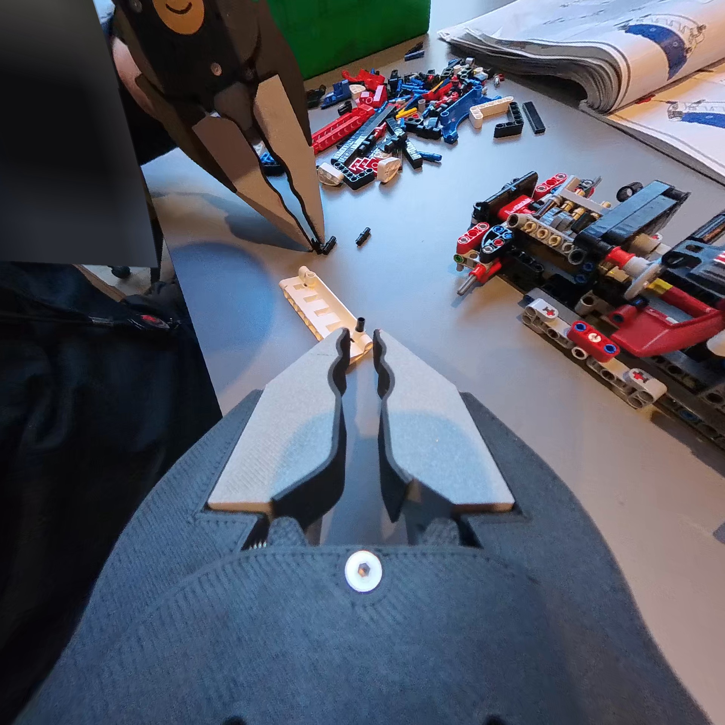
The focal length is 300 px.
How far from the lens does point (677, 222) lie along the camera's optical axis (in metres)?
0.194

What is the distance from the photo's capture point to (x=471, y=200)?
0.787 feet

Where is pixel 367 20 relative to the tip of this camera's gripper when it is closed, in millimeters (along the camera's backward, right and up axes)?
(-220, 6, 405)

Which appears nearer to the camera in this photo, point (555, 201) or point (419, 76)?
point (555, 201)

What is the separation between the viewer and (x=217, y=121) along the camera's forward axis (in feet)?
0.629

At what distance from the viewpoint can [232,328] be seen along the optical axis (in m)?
0.226

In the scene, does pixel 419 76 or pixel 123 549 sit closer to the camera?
pixel 123 549

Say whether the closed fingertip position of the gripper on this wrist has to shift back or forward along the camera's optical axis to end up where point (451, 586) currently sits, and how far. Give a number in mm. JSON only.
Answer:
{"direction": "back", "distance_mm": 105}

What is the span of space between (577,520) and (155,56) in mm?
279

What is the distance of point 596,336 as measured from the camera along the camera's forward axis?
149 millimetres

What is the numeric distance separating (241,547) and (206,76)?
0.807 ft

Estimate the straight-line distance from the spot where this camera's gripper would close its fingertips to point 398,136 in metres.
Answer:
0.231

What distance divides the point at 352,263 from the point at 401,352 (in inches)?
5.52

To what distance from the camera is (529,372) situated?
6.62 inches

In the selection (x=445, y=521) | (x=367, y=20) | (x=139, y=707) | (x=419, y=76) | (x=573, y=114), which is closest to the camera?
(x=139, y=707)

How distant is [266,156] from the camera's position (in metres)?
0.324

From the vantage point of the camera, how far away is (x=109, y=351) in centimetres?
22.2

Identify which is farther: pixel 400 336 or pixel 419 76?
pixel 419 76

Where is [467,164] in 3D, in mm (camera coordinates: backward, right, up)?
(-263, 90, 171)

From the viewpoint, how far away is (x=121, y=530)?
0.616 ft

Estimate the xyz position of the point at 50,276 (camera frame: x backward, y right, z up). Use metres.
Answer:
(-0.236, -0.242, 0.067)

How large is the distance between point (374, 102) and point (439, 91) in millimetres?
67

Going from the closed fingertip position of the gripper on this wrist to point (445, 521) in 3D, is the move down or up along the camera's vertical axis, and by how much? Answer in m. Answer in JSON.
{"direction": "down", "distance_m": 0.046}

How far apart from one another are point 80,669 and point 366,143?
1.184 ft

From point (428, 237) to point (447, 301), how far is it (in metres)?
0.062

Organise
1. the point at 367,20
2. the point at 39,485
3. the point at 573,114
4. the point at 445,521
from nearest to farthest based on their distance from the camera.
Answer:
the point at 445,521 < the point at 39,485 < the point at 573,114 < the point at 367,20

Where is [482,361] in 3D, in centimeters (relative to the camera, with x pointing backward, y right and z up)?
(-17.6, 6.9, 0.1)
